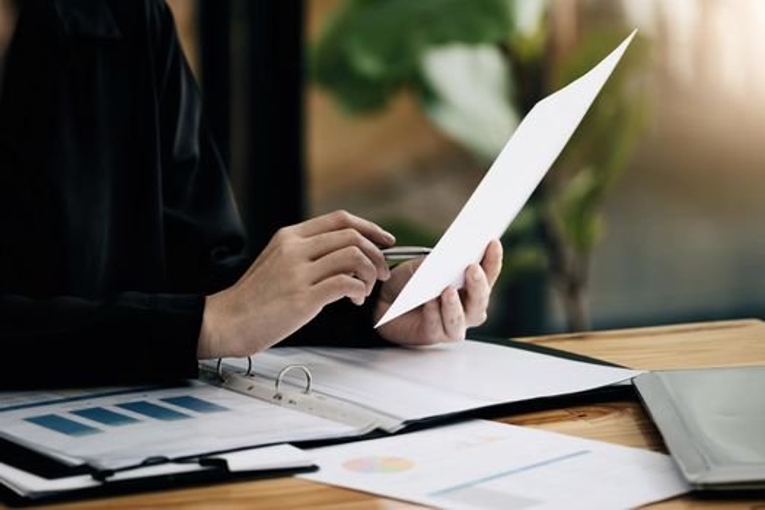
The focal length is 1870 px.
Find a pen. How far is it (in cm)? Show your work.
Location: (404, 252)
Edge pixels: (383, 254), (432, 249)
Span in pixels = sqrt((432 - 383)^2 + (254 - 249)^2) = 49 px
True span: about 3.5 cm
Distance = focal length * true span / span in pixels = 1870 * 3.5 / 49 = 133.6 cm
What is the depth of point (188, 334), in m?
1.29
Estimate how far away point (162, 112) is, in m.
1.64
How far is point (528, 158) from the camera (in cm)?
128.6
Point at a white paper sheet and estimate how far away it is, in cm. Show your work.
Location: (436, 375)
Edge pixels: (238, 363), (634, 375)
Span in pixels = sqrt((634 - 238)^2 + (375 - 363)^2) = 396 px
True span: about 27.5 cm
Distance = focal length * true span / span in pixels = 1870 * 27.5 / 396 = 129.9 cm
